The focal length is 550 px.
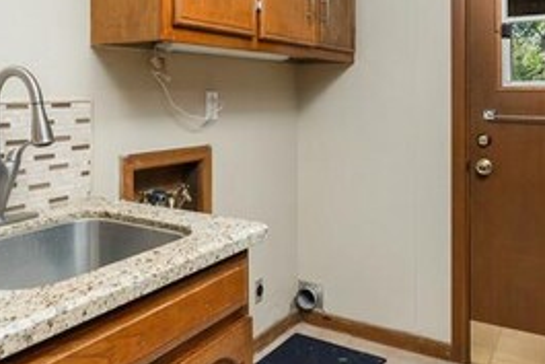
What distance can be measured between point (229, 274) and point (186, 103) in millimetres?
913

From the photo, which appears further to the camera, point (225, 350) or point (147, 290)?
point (225, 350)

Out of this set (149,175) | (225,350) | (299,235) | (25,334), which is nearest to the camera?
(25,334)

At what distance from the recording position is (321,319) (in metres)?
2.97

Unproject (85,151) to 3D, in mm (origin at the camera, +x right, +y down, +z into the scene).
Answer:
(-576, -97, 1627)

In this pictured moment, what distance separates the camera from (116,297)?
954 mm

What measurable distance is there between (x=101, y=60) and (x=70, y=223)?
0.52 meters

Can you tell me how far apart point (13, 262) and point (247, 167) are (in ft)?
4.28

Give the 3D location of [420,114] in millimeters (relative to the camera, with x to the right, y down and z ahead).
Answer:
(657, -328, 2587)

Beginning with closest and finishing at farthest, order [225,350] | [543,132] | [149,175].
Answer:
1. [225,350]
2. [149,175]
3. [543,132]

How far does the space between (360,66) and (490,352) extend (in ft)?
4.48

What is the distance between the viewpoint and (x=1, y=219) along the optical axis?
4.32ft

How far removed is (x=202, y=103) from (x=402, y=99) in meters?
1.00

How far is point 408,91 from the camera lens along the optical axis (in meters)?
2.60

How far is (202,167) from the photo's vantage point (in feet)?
7.06

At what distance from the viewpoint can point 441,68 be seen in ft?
8.24

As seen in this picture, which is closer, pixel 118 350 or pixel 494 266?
pixel 118 350

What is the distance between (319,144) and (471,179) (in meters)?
0.71

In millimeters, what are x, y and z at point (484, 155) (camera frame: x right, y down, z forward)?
(891, -139, 2511)

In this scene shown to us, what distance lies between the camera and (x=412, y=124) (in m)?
2.62

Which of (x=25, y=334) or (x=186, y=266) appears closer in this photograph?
(x=25, y=334)

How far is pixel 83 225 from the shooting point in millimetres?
1481

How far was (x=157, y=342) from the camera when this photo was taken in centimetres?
109
